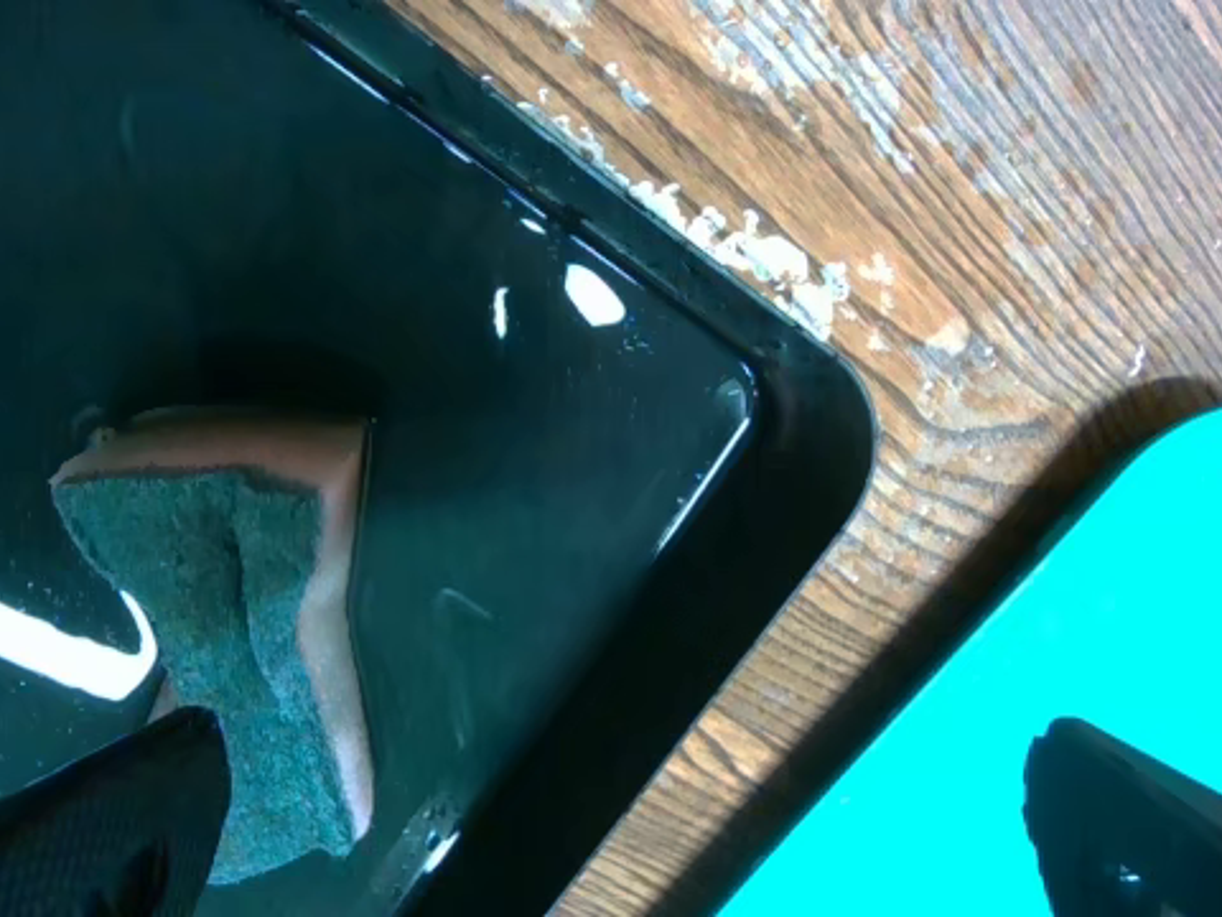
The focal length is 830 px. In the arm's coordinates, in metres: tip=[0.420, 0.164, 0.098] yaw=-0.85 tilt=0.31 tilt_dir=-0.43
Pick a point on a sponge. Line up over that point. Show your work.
Sponge: pixel (204, 500)
Where the gripper would land: (502, 466)
Gap right in the image: about -0.055 m
Gap up in the image: about 0.008 m, after correcting for the viewing angle (in raw pixels, the point is below the landing spot)
Image right, in the arm's axes = (cos(yaw), sin(yaw)) = (cos(-0.85), sin(-0.85)) = (0.660, -0.751)
Image up, in the arm's axes = (-sin(yaw), cos(yaw)) = (0.751, 0.660)
Move = gap right * image right + gap up * image up = -0.055 * (0.660, -0.751) + 0.008 * (0.751, 0.660) = (-0.030, 0.047) m
Goal = tip + move = (0.420, 0.164) + (-0.030, 0.047) = (0.390, 0.211) m
Distance to move = sqrt((-0.030)^2 + 0.047^2) = 0.056 m
Lined up before moving (within 0.02 m)? 0.056 >= 0.02, so no
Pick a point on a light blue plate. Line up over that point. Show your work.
Light blue plate: pixel (1218, 625)
Where the gripper would land: (502, 466)
Gap right in the image: about 0.234 m
Gap up in the image: about -0.074 m
Image right, in the arm's axes = (cos(yaw), sin(yaw)) = (cos(-0.85), sin(-0.85)) = (0.660, -0.751)
Image up, in the arm's axes = (-sin(yaw), cos(yaw)) = (0.751, 0.660)
Move = gap right * image right + gap up * image up = 0.234 * (0.660, -0.751) + (-0.074) * (0.751, 0.660) = (0.099, -0.225) m
Goal = tip + move = (0.420, 0.164) + (0.099, -0.225) = (0.519, -0.061) m
Distance to move = sqrt(0.099^2 + (-0.225)^2) = 0.246 m
Lined up before moving (within 0.02 m)? 0.246 >= 0.02, so no
